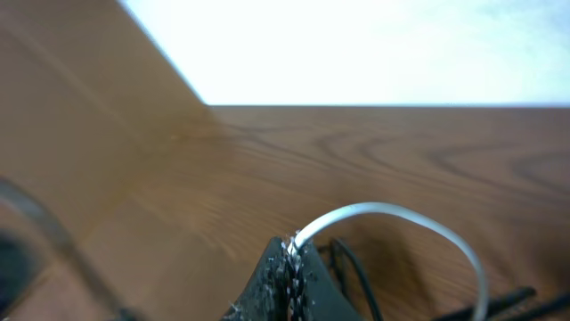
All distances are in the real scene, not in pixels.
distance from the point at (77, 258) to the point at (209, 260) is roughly 0.42 m
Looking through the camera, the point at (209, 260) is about 0.47 m away.
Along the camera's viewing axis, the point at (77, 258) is 0.67 m out.
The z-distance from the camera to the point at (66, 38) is 0.65 m.
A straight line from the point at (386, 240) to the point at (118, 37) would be 0.77 m long.
